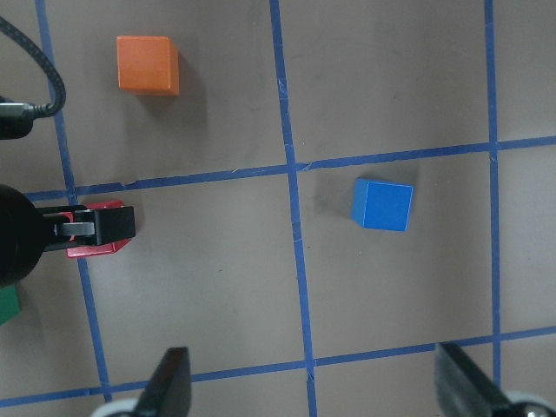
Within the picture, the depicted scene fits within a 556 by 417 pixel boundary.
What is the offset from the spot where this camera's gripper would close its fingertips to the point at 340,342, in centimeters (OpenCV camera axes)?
(5.9, 10.8, 33.2)

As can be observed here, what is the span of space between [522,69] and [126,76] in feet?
1.42

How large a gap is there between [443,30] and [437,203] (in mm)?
194

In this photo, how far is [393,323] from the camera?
1.616 ft

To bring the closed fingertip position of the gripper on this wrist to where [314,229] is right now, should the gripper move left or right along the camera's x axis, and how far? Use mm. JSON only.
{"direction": "right", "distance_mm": 26}

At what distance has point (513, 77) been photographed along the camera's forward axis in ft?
1.50

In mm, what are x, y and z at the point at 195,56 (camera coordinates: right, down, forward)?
(-94, -160, 431)

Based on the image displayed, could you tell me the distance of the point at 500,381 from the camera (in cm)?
51.5

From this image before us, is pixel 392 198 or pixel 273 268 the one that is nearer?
pixel 392 198

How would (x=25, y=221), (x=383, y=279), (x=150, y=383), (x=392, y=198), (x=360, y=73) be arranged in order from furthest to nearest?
1. (x=383, y=279)
2. (x=360, y=73)
3. (x=392, y=198)
4. (x=25, y=221)
5. (x=150, y=383)

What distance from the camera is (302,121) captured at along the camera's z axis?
0.45m

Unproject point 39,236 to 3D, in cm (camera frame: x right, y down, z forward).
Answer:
(-16.9, 2.2, 27.8)

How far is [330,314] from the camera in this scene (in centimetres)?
48.5

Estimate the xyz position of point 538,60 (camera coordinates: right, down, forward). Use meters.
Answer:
(0.292, -0.167, 0.457)

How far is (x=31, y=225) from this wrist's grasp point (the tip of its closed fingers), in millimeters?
218

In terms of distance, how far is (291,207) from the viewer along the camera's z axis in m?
0.46

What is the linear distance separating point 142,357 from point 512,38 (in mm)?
566

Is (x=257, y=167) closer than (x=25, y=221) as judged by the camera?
No

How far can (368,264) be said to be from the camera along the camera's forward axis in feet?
1.57

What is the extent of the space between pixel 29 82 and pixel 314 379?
0.47 meters

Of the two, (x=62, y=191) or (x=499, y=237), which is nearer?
(x=62, y=191)

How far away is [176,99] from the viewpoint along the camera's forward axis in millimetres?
436

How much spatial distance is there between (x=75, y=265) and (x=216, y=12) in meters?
0.32

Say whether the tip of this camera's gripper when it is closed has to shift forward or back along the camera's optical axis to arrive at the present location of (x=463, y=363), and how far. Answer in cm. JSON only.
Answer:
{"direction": "back", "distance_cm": 3.3}

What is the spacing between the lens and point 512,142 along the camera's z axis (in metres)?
0.47

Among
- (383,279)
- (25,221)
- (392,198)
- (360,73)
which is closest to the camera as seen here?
(25,221)

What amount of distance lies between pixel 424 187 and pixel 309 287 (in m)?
0.18
